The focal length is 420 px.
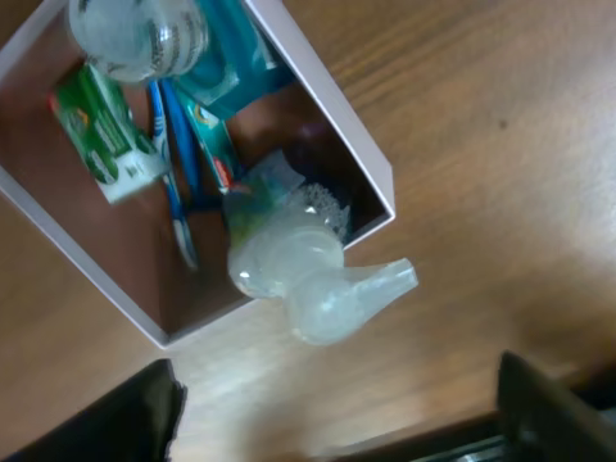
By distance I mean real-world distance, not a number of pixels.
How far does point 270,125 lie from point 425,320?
0.212 m

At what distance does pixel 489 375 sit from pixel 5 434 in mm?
594

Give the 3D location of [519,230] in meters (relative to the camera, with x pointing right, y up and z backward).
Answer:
(0.162, 0.000, -0.314)

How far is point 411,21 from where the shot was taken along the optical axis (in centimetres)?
26.5

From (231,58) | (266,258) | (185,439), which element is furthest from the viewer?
(185,439)

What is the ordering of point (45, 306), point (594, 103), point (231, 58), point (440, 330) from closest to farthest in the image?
point (231, 58)
point (594, 103)
point (440, 330)
point (45, 306)

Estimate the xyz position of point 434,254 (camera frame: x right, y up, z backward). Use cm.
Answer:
(10.2, -1.9, -33.4)

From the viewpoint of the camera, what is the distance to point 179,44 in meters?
0.137

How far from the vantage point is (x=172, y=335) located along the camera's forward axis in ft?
1.011

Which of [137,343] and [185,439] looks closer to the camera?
[137,343]

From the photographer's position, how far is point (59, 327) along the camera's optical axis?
440 millimetres

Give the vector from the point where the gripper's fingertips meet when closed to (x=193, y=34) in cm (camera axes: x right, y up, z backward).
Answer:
(-4.2, 10.3, -5.0)

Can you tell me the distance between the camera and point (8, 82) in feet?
0.974

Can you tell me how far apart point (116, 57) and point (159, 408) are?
0.341 ft

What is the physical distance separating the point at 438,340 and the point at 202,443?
30.7cm

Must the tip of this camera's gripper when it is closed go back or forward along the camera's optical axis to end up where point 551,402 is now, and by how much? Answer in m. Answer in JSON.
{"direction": "back", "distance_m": 0.026}

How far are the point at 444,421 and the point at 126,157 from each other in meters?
0.379

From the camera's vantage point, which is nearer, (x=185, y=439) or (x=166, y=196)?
(x=166, y=196)

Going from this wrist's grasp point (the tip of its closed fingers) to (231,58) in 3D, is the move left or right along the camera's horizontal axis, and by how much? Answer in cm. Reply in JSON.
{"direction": "left", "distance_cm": 3.3}

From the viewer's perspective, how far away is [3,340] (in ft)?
1.520

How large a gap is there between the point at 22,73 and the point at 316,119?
0.210 meters

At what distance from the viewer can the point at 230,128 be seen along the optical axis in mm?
315

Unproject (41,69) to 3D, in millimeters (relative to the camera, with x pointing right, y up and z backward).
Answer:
(-185, 112, -292)

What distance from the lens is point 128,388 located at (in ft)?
0.261

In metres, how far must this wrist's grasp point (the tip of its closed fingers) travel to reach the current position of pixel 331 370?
0.328

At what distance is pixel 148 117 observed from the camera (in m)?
0.318

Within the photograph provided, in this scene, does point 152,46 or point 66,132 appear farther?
point 66,132
